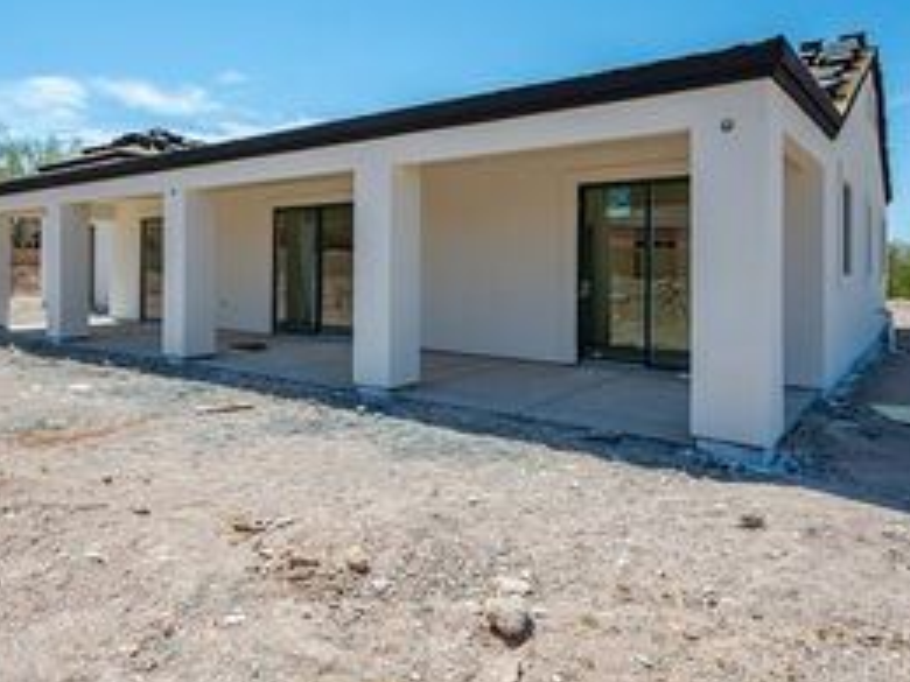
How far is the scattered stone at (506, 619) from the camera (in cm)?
307.0
